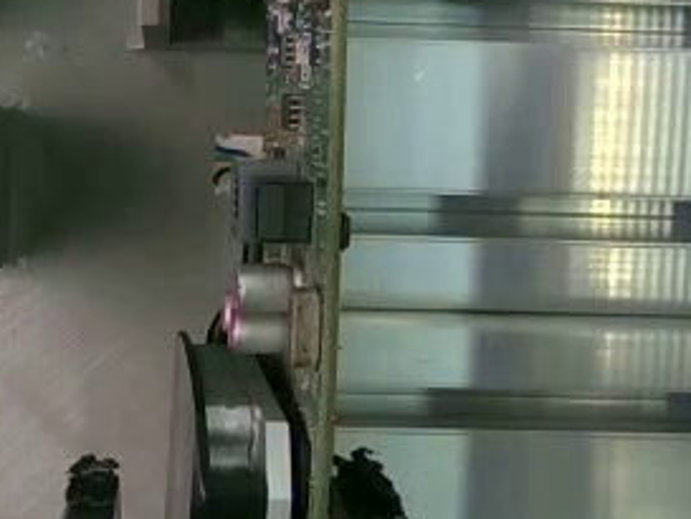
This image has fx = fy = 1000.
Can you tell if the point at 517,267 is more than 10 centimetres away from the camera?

yes

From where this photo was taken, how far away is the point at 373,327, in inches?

8.1 inches

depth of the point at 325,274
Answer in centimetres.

12.1 centimetres

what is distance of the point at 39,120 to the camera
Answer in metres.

0.186 metres

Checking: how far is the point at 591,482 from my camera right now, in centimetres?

21.7 centimetres

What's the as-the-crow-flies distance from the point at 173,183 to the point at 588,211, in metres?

0.084 metres

